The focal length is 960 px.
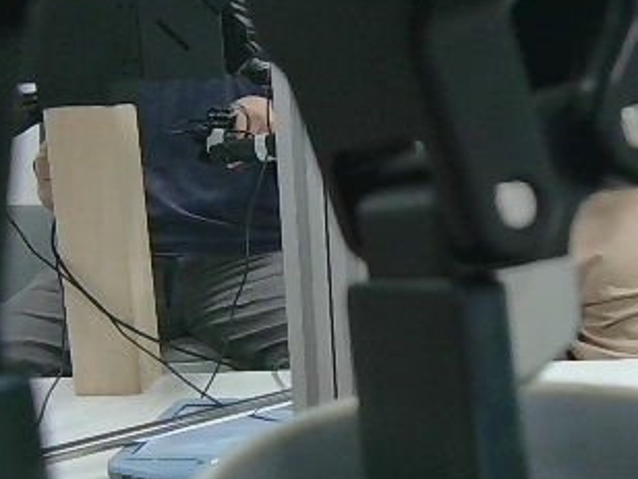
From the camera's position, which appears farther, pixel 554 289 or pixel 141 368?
pixel 141 368

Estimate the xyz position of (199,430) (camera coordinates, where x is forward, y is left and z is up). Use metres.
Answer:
(1.081, 0.131, -0.212)

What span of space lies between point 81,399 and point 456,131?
50.82 inches

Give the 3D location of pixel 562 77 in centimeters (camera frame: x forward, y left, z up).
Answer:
(12.0, -3.1, 2.1)

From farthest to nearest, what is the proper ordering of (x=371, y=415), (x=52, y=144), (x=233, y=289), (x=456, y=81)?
(x=233, y=289)
(x=52, y=144)
(x=371, y=415)
(x=456, y=81)

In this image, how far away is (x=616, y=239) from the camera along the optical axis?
5.176 ft

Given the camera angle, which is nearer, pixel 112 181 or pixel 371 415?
pixel 371 415

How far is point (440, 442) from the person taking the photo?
116 mm

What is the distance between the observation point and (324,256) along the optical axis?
65.0cm

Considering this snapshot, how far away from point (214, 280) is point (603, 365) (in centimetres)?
67.7

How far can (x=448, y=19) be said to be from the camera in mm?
104

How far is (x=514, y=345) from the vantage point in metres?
0.12

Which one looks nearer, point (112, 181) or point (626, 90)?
point (626, 90)

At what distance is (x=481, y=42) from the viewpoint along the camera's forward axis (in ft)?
0.35

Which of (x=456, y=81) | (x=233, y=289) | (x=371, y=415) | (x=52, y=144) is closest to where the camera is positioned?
(x=456, y=81)

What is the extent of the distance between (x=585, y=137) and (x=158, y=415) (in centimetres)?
118.7

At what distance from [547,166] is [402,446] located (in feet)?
0.13

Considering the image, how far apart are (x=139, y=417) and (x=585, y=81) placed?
119.1cm

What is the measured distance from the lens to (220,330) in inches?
63.77

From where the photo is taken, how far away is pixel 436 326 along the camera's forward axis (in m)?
0.11

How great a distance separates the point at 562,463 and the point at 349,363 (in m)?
0.52

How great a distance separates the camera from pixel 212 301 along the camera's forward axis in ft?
5.38

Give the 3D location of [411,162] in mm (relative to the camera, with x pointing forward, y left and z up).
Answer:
(112, -11, 9)
